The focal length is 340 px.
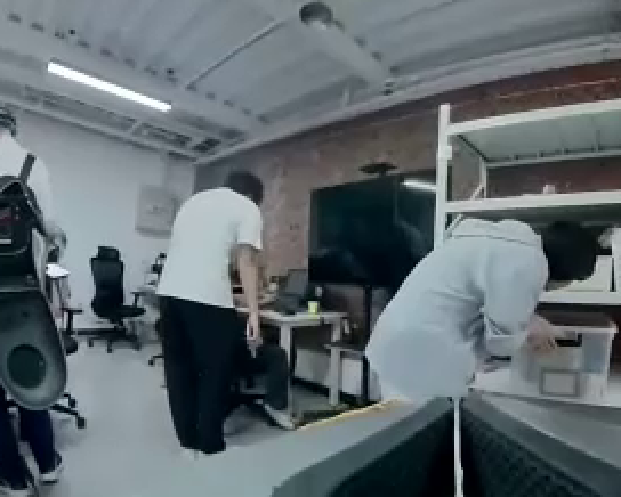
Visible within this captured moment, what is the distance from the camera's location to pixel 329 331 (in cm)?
300.8

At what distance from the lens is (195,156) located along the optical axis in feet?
18.034

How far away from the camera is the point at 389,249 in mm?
2104

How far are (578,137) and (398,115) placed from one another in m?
1.633

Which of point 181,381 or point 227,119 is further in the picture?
point 227,119

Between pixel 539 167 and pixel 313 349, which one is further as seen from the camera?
pixel 313 349

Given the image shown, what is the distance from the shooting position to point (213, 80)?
373.1 centimetres

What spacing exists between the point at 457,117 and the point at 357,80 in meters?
1.206

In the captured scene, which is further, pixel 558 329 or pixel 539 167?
pixel 539 167

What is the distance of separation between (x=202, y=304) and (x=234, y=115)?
10.331 ft

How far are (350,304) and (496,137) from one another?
177.3 centimetres

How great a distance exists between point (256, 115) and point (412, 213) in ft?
10.515

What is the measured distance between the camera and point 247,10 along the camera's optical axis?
2.482 metres

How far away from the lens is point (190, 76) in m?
3.652

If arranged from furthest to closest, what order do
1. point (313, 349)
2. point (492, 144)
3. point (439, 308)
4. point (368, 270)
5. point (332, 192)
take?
point (313, 349) > point (332, 192) > point (368, 270) > point (492, 144) > point (439, 308)

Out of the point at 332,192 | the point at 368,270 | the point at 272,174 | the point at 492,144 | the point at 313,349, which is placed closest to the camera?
the point at 492,144

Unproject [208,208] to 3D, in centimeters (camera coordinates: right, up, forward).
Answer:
(-53.5, 20.3, 191.8)

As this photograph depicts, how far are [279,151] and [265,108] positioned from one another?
0.649 metres

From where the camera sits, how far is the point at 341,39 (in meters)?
2.510

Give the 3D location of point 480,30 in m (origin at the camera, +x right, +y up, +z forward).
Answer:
(1.134, 1.669, 2.079)

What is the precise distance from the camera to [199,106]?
407.3 centimetres

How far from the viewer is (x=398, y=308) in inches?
40.90

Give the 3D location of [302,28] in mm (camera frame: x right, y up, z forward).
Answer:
(-159, 1572, 2341)
